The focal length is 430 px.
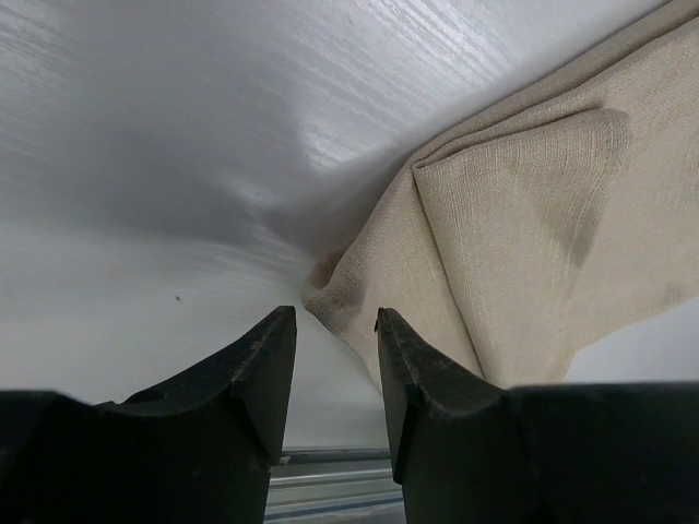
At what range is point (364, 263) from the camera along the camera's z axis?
0.580ft

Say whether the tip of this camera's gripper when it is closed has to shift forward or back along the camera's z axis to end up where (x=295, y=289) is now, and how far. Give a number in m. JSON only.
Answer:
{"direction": "forward", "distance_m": 0.033}

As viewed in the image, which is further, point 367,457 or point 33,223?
point 367,457

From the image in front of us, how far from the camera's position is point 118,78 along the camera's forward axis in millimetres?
109

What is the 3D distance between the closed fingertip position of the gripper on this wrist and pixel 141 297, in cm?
7.3

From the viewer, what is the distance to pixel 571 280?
245mm

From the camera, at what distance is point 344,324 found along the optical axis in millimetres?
197

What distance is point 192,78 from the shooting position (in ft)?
0.38

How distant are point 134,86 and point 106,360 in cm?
11.2

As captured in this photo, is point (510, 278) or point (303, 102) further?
point (510, 278)

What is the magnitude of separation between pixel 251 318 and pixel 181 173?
0.07 metres

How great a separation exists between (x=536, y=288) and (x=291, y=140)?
0.549 feet

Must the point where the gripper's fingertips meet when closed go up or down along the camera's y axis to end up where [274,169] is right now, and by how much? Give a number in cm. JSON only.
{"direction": "up", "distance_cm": 4.9}

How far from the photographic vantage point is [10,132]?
0.355 feet

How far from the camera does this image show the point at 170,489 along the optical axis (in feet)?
0.18

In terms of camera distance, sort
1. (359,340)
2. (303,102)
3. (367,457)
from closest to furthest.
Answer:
(303,102)
(359,340)
(367,457)

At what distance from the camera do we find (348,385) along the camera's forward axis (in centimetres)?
25.2

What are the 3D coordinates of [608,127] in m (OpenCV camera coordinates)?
(0.096, -0.053, 0.158)

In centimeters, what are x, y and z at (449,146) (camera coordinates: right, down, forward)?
(3.5, -4.4, 15.6)

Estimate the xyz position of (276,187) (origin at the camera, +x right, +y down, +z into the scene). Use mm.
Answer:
(-26, -28, 147)

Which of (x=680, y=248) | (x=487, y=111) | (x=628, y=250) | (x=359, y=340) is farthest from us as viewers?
(x=680, y=248)

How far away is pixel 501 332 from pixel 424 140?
5.62 inches

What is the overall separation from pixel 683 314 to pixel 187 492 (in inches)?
17.30

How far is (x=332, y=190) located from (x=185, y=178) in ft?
0.17

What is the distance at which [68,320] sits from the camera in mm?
152

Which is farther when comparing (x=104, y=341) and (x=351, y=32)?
(x=104, y=341)

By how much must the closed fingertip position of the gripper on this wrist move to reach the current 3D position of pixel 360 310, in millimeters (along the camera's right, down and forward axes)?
(10, 3, 46)
